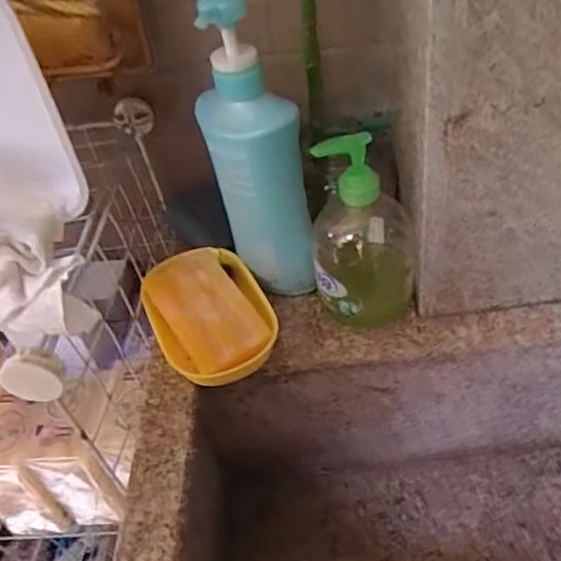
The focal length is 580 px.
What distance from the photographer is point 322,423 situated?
1.902 feet

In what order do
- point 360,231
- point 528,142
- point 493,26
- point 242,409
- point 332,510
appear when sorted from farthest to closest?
point 332,510 > point 242,409 > point 360,231 > point 528,142 > point 493,26

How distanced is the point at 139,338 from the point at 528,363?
406mm

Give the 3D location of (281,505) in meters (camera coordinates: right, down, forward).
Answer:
(0.002, 0.250, 0.634)

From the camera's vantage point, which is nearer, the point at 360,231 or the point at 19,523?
the point at 360,231

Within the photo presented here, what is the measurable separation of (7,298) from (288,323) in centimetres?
23.0

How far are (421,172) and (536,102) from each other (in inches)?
3.40

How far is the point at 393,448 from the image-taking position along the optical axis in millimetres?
617

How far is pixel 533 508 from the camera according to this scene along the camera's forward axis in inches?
22.71

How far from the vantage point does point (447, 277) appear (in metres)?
0.47

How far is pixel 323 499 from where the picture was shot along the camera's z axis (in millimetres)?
629

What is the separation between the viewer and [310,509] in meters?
0.62

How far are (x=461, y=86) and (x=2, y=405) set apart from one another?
0.51 meters

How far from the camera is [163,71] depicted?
0.57 meters

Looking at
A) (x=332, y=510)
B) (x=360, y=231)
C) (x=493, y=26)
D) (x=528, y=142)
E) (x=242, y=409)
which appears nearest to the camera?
(x=493, y=26)

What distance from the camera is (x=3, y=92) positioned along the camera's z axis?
0.43m

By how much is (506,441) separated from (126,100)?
535 millimetres

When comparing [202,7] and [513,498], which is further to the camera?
[513,498]

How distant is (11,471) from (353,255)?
37.0 centimetres

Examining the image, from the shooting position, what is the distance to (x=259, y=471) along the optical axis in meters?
0.64

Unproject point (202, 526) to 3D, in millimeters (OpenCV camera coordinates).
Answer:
(-81, 259, 608)

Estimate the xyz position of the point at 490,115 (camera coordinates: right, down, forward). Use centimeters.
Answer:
(13.8, -10.8, 37.6)

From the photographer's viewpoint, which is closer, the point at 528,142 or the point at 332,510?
the point at 528,142
